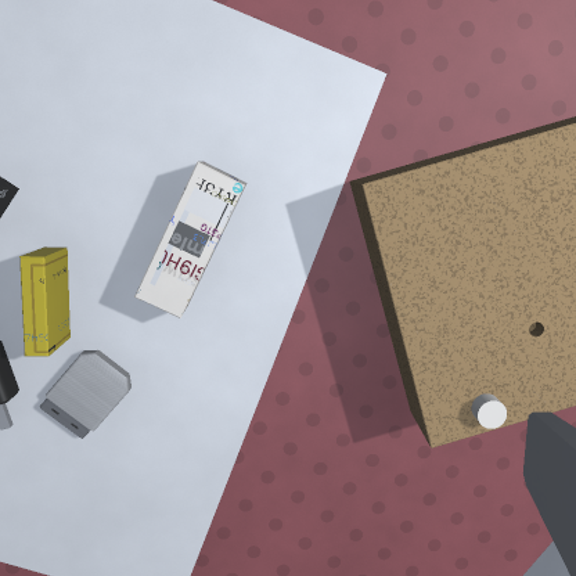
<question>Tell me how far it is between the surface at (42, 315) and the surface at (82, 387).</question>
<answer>58 mm</answer>
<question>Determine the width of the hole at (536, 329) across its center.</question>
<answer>8 mm</answer>
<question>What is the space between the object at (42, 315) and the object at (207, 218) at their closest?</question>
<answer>45 mm</answer>
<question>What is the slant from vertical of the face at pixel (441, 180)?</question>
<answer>90 deg</answer>
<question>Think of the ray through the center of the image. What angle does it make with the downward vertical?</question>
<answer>12 deg</answer>
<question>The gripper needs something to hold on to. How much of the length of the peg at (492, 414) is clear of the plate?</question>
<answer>10 mm</answer>
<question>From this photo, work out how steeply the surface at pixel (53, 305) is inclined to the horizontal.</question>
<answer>89 deg</answer>
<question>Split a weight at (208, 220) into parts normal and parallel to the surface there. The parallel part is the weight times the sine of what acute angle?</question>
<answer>0 deg</answer>
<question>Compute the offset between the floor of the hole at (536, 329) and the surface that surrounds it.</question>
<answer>10 mm</answer>
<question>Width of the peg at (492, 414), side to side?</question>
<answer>16 mm</answer>
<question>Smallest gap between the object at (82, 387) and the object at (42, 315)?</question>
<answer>11 mm</answer>
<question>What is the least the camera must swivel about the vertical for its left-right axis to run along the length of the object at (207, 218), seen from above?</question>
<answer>64 deg</answer>
